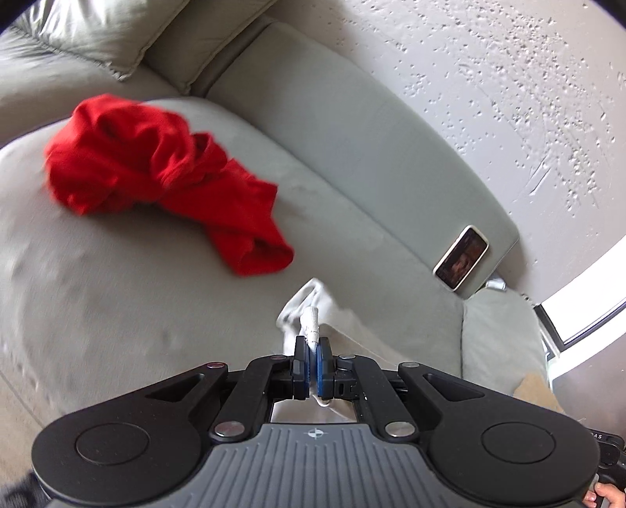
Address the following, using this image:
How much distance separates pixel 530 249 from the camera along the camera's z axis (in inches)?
27.76

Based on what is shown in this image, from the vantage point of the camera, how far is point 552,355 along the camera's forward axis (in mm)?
960

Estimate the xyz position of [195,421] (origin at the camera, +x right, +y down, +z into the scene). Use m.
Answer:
(-0.031, 0.038, 0.063)

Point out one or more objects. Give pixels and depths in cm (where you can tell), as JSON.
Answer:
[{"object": "crumpled red garment", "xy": [156, 176], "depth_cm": 20.9}, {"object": "grey sofa seat", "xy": [117, 296], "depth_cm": 19.4}, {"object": "white garment", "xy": [313, 305]}, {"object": "phone", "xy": [462, 257], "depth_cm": 63.0}]

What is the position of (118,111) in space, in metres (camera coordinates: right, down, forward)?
(-0.178, -0.146, 0.184)

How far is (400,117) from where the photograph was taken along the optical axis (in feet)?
1.84

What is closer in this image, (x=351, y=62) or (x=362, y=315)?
(x=362, y=315)

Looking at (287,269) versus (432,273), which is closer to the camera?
(287,269)

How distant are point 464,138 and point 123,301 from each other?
0.78 meters

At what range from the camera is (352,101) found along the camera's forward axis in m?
0.56

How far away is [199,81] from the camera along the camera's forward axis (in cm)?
55.2

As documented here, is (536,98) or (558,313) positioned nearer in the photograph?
(536,98)

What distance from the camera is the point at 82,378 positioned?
0.494 ft

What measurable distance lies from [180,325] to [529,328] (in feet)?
2.50

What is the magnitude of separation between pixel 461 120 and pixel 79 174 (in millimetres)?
772

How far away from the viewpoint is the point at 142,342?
0.19 m

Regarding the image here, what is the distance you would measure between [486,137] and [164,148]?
2.393 ft

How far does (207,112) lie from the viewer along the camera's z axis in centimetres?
49.0
